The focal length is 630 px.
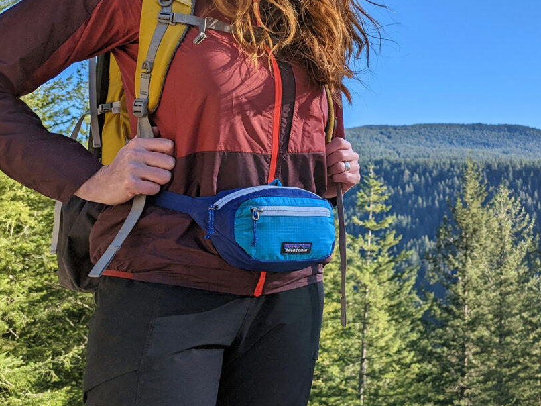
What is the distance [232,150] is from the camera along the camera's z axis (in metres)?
1.14

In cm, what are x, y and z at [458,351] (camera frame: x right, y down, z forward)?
(1050, 833, 3471)

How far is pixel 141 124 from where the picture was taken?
3.81 ft

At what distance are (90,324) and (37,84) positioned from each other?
469 mm

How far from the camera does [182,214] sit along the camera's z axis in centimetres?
113

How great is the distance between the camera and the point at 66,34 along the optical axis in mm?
1148

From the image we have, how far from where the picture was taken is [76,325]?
14.9 meters

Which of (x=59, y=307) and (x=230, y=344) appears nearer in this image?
(x=230, y=344)

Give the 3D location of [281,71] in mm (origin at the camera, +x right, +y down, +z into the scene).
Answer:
(23, -262, 1245)

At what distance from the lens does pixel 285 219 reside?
1.18 metres

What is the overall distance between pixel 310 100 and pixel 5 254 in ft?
41.1

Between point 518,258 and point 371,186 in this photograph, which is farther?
point 518,258

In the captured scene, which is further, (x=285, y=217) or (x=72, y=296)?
(x=72, y=296)

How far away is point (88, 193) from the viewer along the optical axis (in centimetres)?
116

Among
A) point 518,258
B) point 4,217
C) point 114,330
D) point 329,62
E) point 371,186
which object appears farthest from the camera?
point 518,258

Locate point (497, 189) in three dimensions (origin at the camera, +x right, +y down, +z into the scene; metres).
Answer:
(15.61, -0.92, 42.51)

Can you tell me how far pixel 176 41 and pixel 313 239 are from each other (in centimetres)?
45

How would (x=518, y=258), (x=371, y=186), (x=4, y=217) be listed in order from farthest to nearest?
(x=518, y=258) → (x=371, y=186) → (x=4, y=217)

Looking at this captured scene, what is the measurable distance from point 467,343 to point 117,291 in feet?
117

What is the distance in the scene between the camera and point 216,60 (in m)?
1.14

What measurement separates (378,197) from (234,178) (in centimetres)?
3083

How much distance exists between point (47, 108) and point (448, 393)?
2907cm

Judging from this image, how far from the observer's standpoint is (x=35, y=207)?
46.4ft
